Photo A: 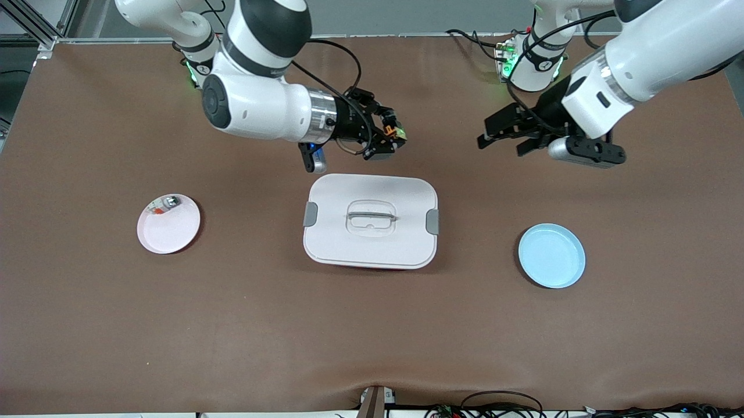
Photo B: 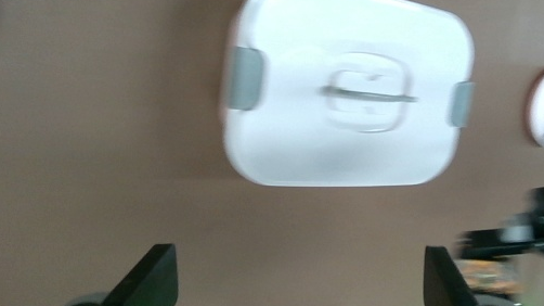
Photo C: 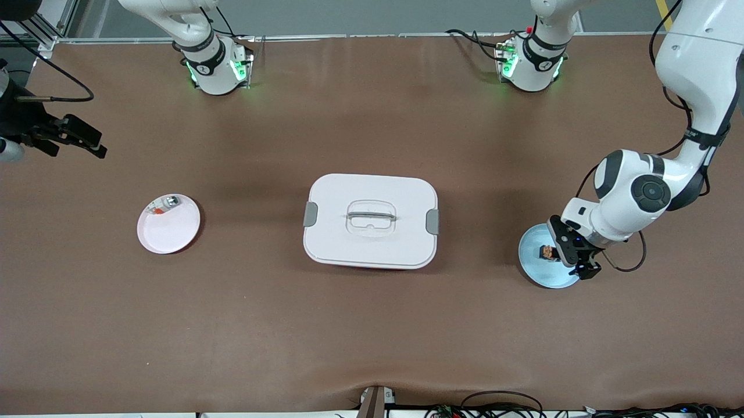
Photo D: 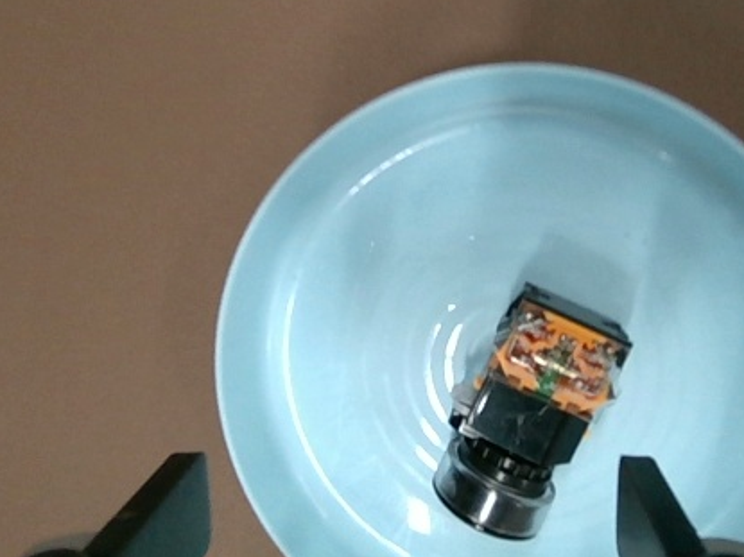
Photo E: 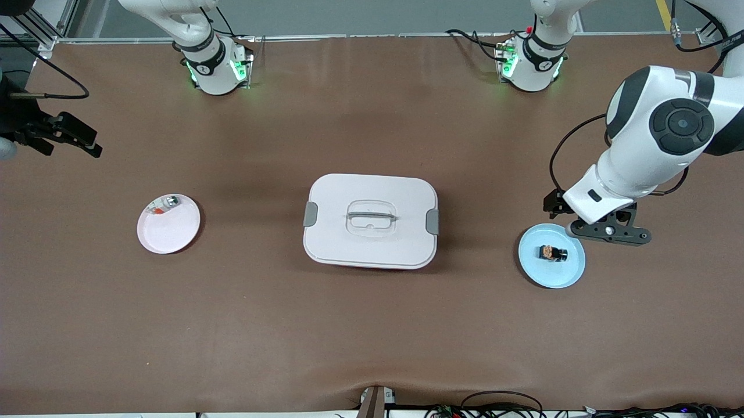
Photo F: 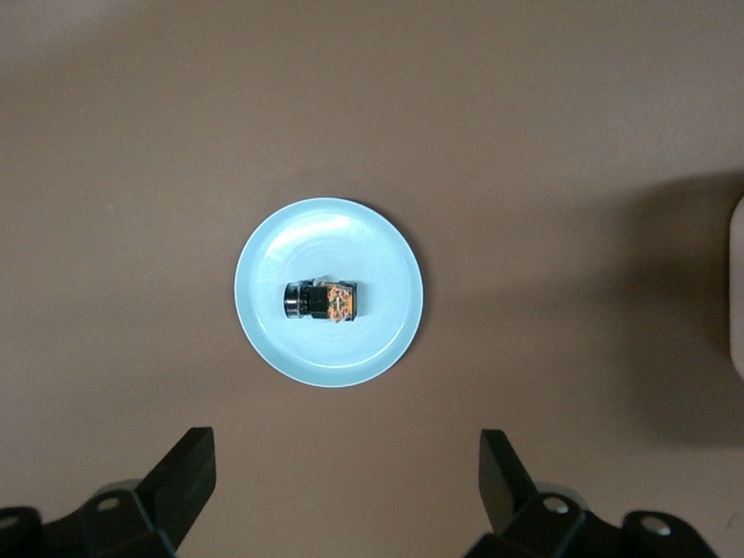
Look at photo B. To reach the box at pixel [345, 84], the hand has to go right.
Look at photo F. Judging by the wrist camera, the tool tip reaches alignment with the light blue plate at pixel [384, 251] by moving up.
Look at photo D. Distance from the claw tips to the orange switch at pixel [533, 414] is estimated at 4.3 centimetres.
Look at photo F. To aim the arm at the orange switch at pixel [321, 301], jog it 4.1 centimetres to the left and 2.3 centimetres up.
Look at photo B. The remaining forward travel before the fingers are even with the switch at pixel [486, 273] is 13.0 centimetres.
